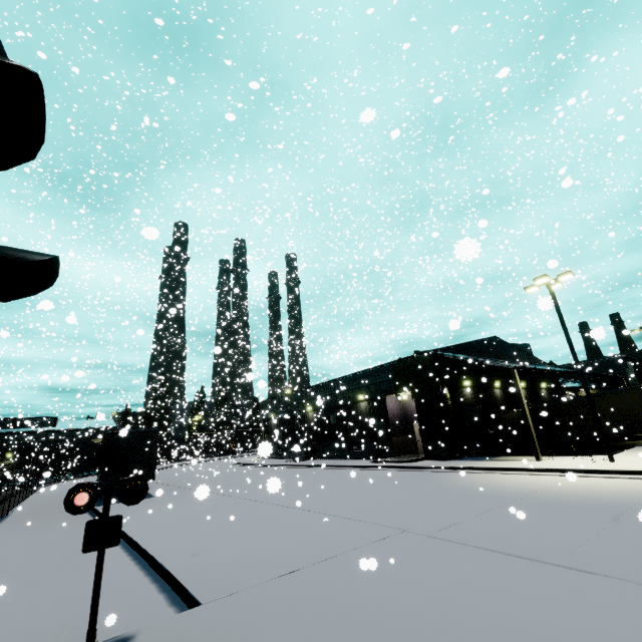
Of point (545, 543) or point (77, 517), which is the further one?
point (77, 517)

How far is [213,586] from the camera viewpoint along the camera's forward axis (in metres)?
5.92

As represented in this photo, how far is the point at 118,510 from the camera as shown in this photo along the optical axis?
14.9 m

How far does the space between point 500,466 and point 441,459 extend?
606cm

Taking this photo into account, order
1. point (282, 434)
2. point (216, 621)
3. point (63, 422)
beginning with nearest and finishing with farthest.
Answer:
point (216, 621) < point (282, 434) < point (63, 422)

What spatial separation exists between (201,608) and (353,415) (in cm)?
2686

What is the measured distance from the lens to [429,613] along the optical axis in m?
4.46

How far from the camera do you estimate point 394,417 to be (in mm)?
27938

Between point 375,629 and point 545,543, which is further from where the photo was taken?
point 545,543

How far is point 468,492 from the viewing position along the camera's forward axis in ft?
43.2

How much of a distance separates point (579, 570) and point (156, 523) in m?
12.3

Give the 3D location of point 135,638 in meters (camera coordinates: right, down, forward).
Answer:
(-2.60, 4.45, 4.50)

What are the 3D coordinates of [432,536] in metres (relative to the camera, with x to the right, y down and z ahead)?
(2.60, 5.01, 7.47)

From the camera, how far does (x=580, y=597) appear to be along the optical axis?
4516 millimetres

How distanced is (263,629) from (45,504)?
2579 cm

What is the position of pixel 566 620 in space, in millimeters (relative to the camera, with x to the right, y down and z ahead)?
(3080, 3760, 4031)

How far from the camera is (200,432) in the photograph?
71.0m

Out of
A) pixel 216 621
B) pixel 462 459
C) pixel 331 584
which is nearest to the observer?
pixel 216 621

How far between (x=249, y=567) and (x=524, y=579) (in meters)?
5.09

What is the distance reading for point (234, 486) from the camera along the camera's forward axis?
71.2 feet

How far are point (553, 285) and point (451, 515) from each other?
51.2 ft

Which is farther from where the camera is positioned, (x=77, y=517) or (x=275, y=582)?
(x=77, y=517)

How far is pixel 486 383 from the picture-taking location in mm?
28859
